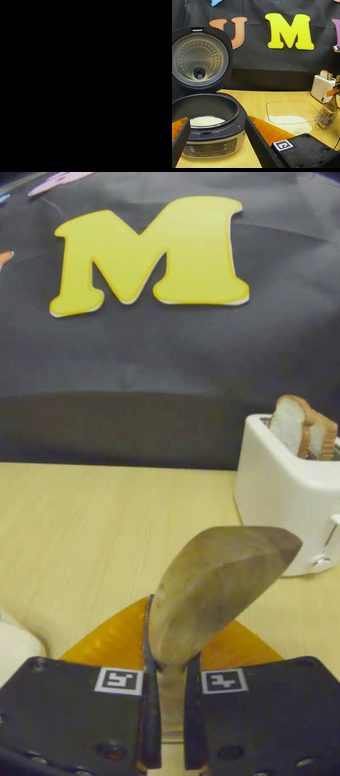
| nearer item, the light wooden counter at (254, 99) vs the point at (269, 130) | the point at (269, 130) |
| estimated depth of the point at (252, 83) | 31.8 inches |
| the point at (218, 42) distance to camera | 11.3 inches |
